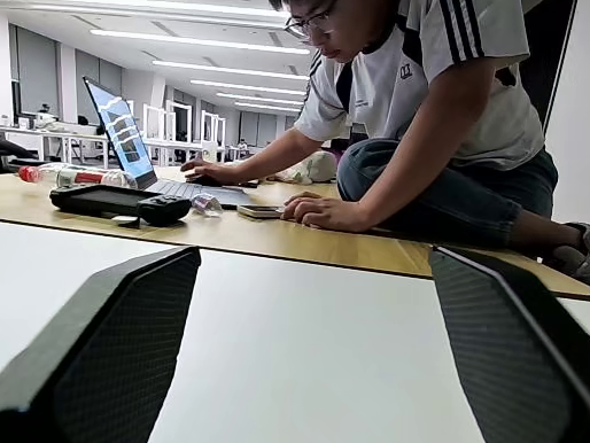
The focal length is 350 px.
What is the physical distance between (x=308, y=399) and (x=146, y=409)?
128mm

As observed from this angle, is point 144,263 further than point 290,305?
No

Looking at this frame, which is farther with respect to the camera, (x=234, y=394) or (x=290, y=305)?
(x=290, y=305)

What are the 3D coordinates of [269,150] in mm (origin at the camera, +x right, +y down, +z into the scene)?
(-74, -206, 1037)

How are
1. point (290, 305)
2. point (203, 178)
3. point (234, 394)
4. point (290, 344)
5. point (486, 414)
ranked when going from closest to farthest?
point (486, 414)
point (234, 394)
point (290, 344)
point (290, 305)
point (203, 178)

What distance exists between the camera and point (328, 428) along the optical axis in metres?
0.166

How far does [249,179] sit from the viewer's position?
107.5cm

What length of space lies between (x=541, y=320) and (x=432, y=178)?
601 mm

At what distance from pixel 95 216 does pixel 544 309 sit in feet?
2.076

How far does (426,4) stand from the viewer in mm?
614

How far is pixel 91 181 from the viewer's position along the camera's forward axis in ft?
2.241

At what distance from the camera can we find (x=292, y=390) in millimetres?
191

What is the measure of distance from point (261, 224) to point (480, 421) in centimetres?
56.2

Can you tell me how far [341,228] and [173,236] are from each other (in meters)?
0.288

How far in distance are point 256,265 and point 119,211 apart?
29.2cm

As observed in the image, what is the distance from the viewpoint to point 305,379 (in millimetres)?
203

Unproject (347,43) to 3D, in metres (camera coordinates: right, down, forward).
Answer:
(0.099, -0.336, 0.665)

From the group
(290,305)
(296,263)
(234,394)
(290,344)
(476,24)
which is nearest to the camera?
(234,394)

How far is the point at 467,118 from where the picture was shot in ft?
1.942

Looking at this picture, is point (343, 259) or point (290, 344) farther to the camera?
point (343, 259)

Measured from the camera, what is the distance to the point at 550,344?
0.174 feet

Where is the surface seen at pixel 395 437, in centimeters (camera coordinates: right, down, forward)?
(4.9, 10.5, 16.2)

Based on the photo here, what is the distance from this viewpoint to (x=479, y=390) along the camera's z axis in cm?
7.3
